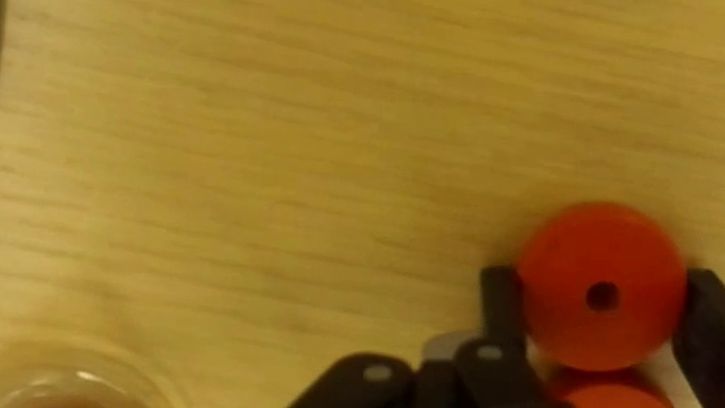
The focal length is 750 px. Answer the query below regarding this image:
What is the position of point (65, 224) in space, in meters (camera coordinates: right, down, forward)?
(-0.063, 0.005, 0.173)

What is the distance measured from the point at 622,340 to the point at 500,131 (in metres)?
0.052

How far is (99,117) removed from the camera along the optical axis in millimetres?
165

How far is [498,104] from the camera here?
15.5 centimetres

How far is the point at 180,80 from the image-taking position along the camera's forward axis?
0.528ft

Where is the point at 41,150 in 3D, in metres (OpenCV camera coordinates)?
(-0.067, -0.011, 0.169)

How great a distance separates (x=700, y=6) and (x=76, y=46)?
0.126 metres

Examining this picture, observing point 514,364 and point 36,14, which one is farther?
point 36,14

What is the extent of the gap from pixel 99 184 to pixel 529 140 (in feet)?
0.302

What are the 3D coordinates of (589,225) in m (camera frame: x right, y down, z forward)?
(0.047, 0.004, 0.152)

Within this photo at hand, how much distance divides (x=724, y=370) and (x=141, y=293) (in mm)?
124

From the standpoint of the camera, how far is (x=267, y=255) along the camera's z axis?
0.556 feet

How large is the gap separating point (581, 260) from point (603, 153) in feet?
0.077

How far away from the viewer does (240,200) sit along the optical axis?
0.547 ft

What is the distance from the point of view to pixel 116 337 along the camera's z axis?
179 millimetres

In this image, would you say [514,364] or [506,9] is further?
[506,9]

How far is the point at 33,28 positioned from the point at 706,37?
136mm

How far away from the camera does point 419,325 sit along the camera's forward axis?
0.561 ft

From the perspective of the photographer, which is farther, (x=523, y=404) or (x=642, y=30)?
(x=642, y=30)

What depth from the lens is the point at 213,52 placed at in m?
0.159

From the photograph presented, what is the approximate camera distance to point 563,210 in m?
0.160
